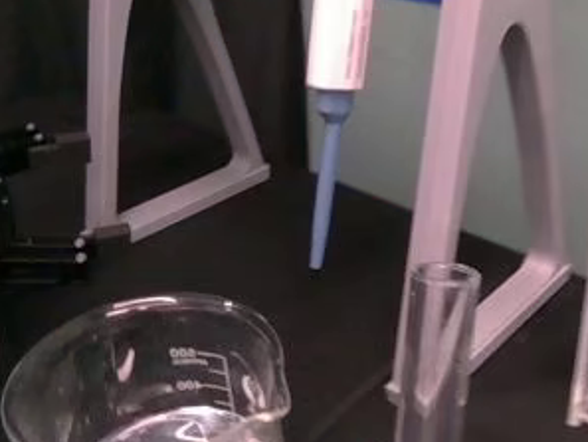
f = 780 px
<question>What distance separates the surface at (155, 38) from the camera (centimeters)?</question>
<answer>roughly 98.2 centimeters</answer>
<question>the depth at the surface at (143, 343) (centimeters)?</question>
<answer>roughly 33.1 centimeters</answer>
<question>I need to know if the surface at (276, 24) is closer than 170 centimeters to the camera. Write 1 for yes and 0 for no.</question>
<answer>1</answer>
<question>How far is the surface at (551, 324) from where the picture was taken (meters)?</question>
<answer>roughly 0.485 meters</answer>
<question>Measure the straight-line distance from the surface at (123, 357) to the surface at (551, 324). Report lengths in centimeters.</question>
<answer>roughly 28.1 centimeters</answer>
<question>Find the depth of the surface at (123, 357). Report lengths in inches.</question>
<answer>roughly 13.0 inches</answer>
